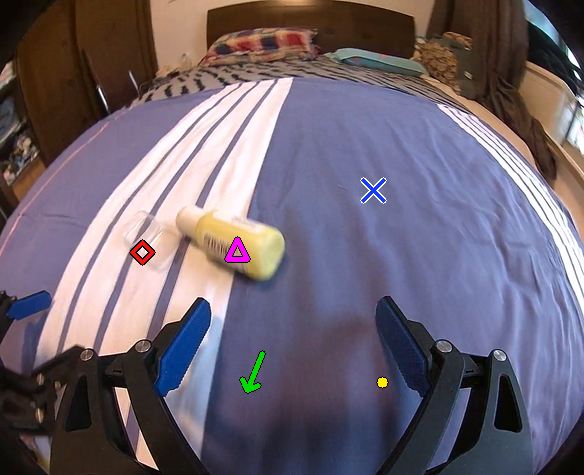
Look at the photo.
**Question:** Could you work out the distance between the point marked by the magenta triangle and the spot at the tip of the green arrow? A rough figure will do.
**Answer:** 8 cm.

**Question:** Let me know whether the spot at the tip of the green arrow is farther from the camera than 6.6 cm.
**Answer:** Yes.

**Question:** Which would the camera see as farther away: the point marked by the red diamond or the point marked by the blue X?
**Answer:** The point marked by the blue X.

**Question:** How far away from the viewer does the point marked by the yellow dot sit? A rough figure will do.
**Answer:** 9 cm.

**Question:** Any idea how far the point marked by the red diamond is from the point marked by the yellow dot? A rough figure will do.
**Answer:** 19 cm.

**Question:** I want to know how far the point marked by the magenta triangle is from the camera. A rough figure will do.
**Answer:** 13 cm.

